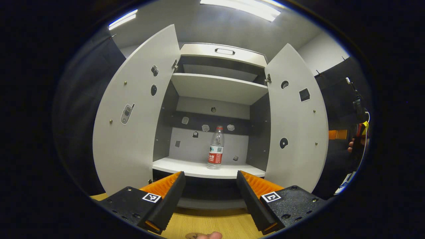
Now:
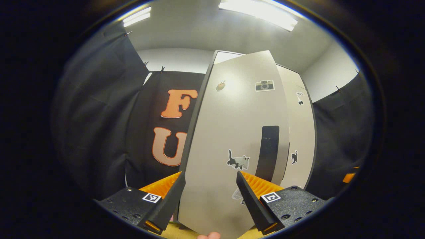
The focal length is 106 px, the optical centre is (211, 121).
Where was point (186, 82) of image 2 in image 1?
hidden
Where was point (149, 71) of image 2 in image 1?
hidden
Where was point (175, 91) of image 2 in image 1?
hidden
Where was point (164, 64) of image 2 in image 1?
hidden
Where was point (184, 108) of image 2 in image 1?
hidden
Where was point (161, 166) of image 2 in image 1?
hidden
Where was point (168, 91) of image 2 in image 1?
hidden
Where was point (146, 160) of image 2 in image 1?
hidden
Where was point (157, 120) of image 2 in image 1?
hidden
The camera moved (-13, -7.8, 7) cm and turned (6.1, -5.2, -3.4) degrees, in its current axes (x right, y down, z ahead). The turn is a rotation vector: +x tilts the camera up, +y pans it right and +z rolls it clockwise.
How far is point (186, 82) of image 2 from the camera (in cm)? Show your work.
Same point in image 1: hidden, so can't triangulate
Depth by eye ≈ 91.7 cm
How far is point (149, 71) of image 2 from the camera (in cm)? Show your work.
Same point in image 1: hidden, so can't triangulate
Depth by eye ≈ 93.1 cm
